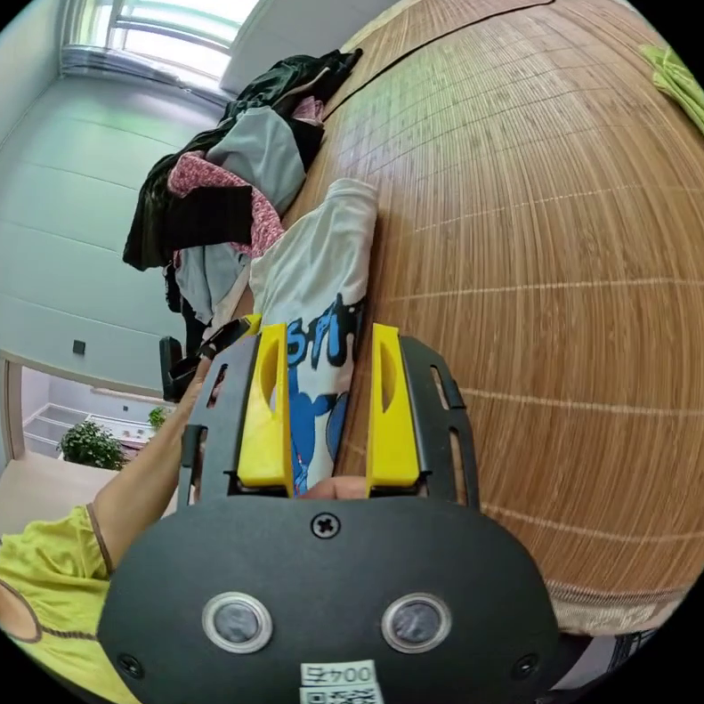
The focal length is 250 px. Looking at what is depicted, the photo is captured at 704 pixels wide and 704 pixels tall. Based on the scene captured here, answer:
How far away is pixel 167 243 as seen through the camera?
600 millimetres

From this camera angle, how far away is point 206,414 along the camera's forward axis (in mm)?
74

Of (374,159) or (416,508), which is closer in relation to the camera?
(416,508)

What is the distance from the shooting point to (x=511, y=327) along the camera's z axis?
148 millimetres

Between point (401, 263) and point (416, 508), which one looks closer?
point (416, 508)

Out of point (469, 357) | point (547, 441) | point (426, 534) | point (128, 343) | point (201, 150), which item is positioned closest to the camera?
point (426, 534)

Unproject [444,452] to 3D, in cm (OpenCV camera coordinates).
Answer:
(2.8, 3.0, 6.9)

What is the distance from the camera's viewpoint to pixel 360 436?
0.737ft

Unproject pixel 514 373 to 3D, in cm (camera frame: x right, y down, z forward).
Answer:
(10.4, 1.4, 14.1)

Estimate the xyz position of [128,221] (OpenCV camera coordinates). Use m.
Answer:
(-1.841, -1.072, 1.359)

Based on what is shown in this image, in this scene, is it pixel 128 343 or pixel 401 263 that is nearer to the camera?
pixel 401 263

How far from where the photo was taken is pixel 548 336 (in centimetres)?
12.8

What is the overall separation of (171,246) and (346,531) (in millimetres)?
883

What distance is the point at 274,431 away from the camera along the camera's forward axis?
0.236 ft

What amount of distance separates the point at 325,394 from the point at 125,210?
245.9 centimetres

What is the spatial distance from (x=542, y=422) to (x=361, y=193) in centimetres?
27.2

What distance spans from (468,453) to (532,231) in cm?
16.6

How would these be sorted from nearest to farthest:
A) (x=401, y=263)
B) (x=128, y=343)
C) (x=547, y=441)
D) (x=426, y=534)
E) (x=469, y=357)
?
(x=426, y=534)
(x=547, y=441)
(x=469, y=357)
(x=401, y=263)
(x=128, y=343)

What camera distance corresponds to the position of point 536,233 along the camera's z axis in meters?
0.14

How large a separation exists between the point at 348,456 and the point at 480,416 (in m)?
0.13

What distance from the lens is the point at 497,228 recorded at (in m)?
0.16

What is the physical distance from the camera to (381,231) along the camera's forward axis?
26.6 centimetres

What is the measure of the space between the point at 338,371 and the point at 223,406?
0.16 metres
